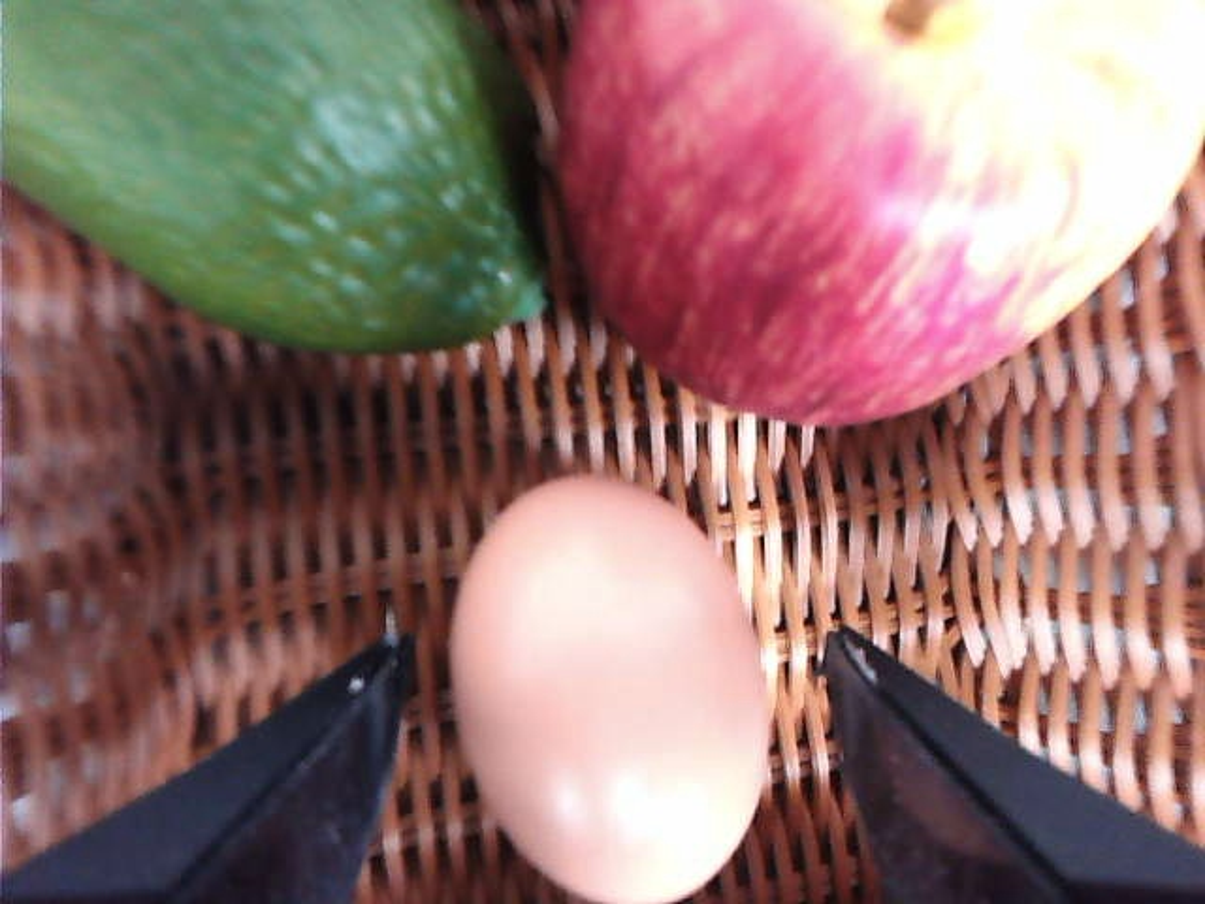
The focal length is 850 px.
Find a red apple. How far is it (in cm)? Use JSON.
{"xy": [835, 202], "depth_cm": 7.7}
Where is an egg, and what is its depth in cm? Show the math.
Location: (609, 686)
Endpoints: (456, 714), (759, 668)
Size in the image = √((759 − 456)² + (714 − 668)²) = 306 px
Real size ≈ 4.2 cm
Distance = focal length × real size ÷ size in the image = 850 × 4.2 ÷ 306 = 11.7 cm
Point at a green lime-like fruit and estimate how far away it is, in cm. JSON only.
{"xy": [307, 168], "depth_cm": 9.0}
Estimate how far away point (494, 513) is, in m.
0.142
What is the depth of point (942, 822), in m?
0.090
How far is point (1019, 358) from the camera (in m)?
0.137
